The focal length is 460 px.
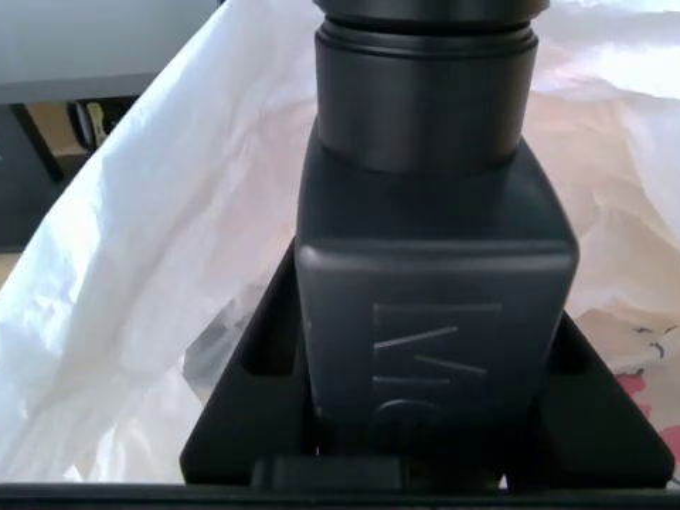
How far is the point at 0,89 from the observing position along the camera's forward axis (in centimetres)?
40.6

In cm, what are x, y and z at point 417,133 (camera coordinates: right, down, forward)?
(1.1, -1.6, 6.1)

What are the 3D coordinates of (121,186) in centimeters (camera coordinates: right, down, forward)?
(-4.3, -1.3, 9.2)

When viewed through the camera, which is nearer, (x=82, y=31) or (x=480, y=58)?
(x=480, y=58)

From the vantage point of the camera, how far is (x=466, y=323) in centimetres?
6.0

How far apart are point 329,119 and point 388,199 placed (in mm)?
16

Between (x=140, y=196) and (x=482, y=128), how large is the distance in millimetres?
70

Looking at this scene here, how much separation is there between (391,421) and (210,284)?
0.074 m

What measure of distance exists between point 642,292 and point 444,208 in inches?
7.78

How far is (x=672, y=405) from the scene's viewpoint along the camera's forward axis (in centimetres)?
19.8

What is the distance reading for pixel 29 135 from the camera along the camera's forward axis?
431mm

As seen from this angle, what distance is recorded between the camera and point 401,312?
0.196 feet

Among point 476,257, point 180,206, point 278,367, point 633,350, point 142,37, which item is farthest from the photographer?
point 142,37

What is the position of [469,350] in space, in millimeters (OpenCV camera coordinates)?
(18, 13, 63)

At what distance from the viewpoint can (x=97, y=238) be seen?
3.54 inches

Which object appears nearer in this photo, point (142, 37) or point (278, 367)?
point (278, 367)

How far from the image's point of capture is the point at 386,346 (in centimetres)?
6.4

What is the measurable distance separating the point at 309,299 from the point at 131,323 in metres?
0.065

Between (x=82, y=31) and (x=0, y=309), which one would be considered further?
(x=82, y=31)

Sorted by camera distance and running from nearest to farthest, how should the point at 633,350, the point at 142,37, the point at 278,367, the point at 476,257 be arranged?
the point at 476,257
the point at 278,367
the point at 633,350
the point at 142,37

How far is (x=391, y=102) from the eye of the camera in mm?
60

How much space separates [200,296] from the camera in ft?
0.421
